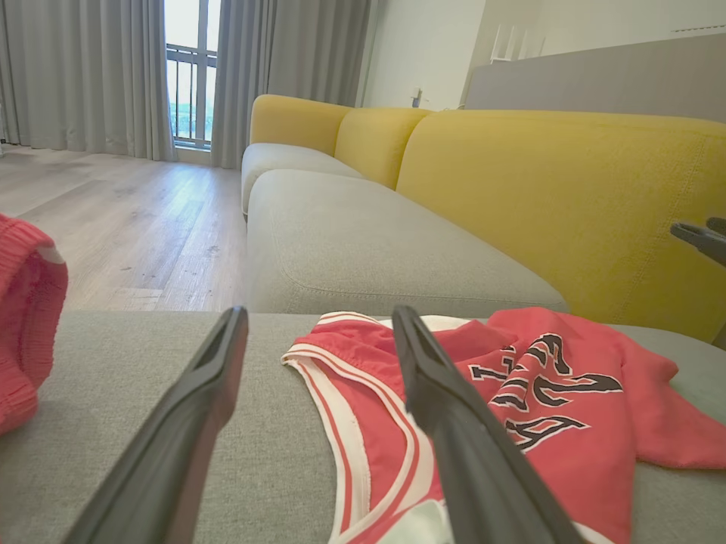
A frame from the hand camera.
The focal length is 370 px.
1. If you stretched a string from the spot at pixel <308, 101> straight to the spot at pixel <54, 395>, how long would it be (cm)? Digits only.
269.4
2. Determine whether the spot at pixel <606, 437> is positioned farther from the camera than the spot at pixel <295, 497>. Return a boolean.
true
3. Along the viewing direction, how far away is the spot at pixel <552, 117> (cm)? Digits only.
93.6
